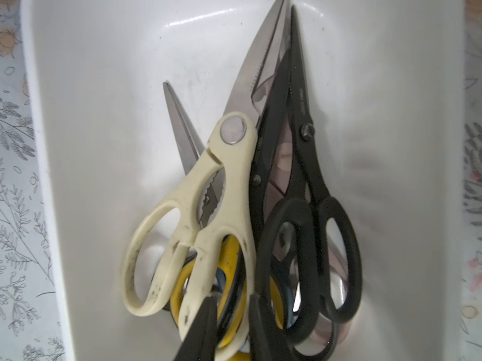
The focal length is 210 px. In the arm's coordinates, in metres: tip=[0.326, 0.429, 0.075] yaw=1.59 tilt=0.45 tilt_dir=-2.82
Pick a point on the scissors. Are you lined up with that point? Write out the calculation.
Scissors: at (228, 154)
Spot straight below the gripper: (235, 301)
Error right in the picture ≈ -0.006 m
Error up in the picture ≈ 0.066 m
Picture right, in the arm's axes = (cos(yaw), sin(yaw)) = (cos(1.59), sin(1.59)) = (-0.019, 1.000)
Picture up, in the arm's axes = (-sin(yaw), cos(yaw)) = (-1.000, -0.019)
Move = error right × picture right + error up × picture up = -0.006 × (-0.019, 1.000) + 0.066 × (-1.000, -0.019) = (-0.066, -0.007) m
Target = tip + move = (0.326, 0.429) + (-0.066, -0.007) = (0.260, 0.422) m
Length of the move = √((-0.066)² + (-0.007)²) = 0.066 m
Lined up (within 0.02 m)? 0.066 ≥ 0.02, so no
